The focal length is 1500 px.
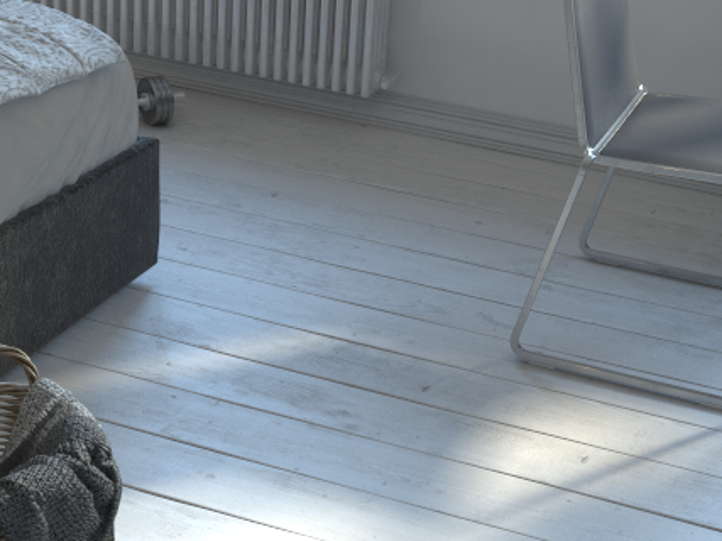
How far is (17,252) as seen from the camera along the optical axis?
268cm

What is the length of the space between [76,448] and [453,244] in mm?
1576

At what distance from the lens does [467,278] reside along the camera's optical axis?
130 inches

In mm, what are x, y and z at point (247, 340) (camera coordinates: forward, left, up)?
(2983, 221, -137)

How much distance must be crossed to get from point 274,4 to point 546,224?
104cm

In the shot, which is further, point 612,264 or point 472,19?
point 472,19

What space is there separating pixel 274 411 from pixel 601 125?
0.83 m

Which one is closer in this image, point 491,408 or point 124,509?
point 124,509

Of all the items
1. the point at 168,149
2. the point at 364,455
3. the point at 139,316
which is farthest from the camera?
the point at 168,149

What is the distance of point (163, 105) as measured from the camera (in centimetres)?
400

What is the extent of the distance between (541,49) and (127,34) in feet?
3.88

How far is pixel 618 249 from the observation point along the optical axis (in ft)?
11.5

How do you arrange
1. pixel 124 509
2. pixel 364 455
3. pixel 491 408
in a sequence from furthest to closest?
pixel 491 408
pixel 364 455
pixel 124 509

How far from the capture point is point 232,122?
411 centimetres

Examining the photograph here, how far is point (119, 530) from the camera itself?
2.40 m

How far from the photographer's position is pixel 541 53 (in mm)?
3949

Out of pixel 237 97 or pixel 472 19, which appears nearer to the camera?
pixel 472 19

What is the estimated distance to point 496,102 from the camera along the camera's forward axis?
406 centimetres

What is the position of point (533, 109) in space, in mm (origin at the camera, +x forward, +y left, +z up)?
(4020, -467, 437)

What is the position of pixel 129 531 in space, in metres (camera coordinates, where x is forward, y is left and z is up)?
(2.39, 0.36, -0.41)

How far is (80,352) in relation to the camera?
290 centimetres

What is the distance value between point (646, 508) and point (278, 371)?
0.76m

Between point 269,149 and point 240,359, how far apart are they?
113cm
